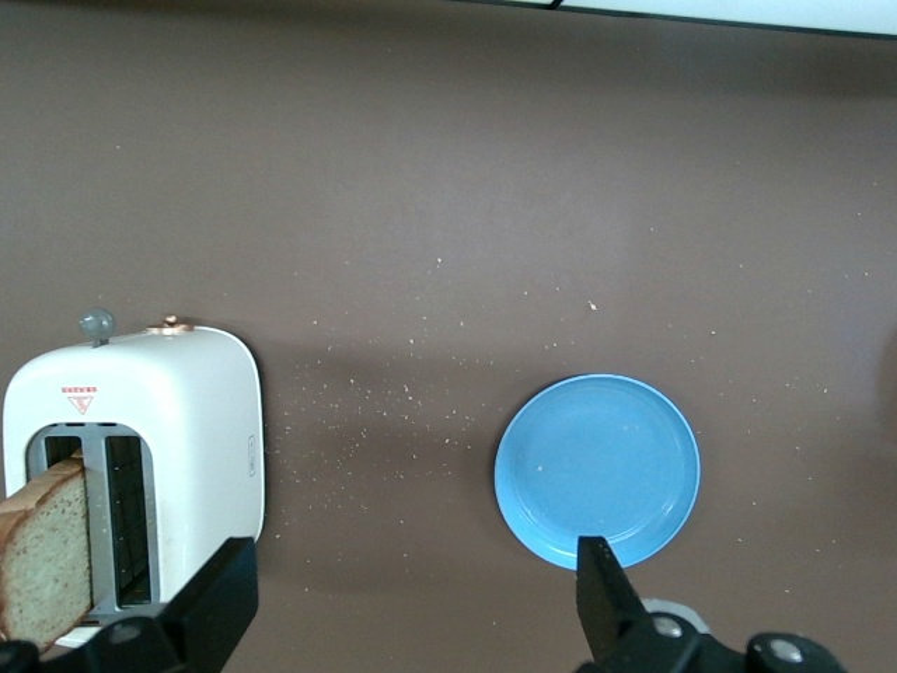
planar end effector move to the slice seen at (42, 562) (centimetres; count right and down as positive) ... [-25, 9]
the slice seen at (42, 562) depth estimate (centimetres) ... 34
